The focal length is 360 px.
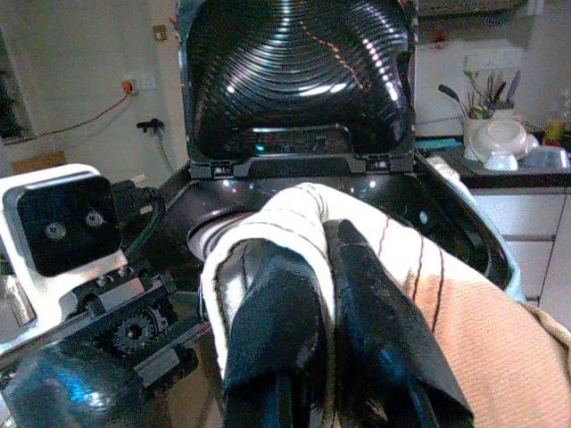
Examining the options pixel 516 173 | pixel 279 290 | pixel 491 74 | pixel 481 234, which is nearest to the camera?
pixel 279 290

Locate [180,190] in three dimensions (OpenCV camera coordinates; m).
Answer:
(-0.202, -0.038, 0.703)

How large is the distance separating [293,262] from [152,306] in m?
0.121

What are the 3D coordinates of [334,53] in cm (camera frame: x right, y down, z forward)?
(8.9, -27.8, 64.1)

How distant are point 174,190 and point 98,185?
553mm

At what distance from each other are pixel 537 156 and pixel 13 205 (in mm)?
1246

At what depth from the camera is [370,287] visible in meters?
0.066

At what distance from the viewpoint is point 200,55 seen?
2.187 ft

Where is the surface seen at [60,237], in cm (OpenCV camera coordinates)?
(-9.4, 1.2, 15.0)

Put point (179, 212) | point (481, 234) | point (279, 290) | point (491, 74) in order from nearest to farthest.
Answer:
1. point (279, 290)
2. point (481, 234)
3. point (179, 212)
4. point (491, 74)

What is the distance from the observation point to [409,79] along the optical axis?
25.43 inches

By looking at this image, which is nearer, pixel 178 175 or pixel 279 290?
pixel 279 290

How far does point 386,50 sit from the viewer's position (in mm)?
632

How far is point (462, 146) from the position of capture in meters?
1.341

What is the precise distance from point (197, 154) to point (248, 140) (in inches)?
4.43

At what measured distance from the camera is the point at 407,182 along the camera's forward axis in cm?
70.0

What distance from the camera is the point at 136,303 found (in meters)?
0.164

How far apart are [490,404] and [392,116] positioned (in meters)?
0.633

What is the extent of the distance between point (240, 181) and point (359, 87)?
0.954 feet

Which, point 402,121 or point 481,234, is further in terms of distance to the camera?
point 402,121

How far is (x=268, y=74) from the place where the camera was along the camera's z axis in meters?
0.660

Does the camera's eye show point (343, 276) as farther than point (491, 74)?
No

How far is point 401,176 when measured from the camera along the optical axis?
69.9cm
